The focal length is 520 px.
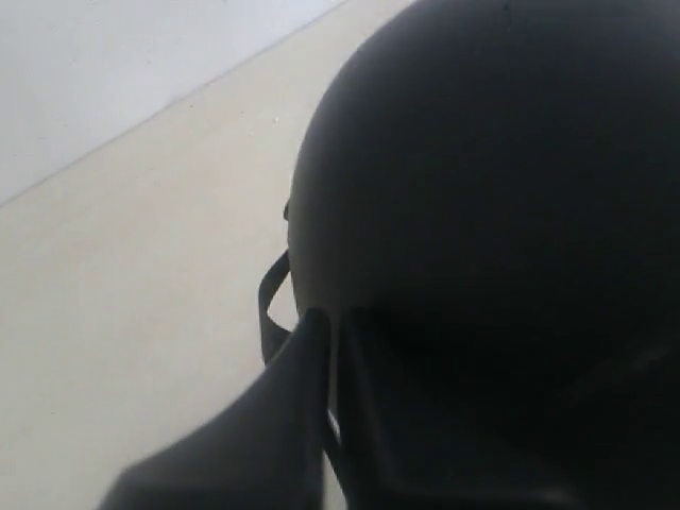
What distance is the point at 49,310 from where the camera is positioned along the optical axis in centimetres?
46.4

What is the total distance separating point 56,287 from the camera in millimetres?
474

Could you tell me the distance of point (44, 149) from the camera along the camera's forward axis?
1.648 ft

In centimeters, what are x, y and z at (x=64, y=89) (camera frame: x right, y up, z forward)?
(-24.5, 12.7, 47.1)

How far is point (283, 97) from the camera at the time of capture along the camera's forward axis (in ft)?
1.956

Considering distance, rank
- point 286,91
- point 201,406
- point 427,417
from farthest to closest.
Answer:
point 286,91
point 201,406
point 427,417

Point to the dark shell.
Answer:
(499,191)

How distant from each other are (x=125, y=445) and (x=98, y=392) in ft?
0.165

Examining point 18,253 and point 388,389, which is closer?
point 388,389

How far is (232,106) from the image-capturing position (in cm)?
58.6

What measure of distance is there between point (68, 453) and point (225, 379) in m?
0.128

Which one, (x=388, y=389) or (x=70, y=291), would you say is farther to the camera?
(x=70, y=291)

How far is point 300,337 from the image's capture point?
0.323 feet

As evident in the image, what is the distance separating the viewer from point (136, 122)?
22.21 inches

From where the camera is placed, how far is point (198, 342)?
1.491 ft

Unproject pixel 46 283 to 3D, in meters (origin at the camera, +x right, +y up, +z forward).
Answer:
(-0.264, -0.046, 0.476)

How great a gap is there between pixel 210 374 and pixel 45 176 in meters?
0.269

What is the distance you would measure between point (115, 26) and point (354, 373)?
470 mm
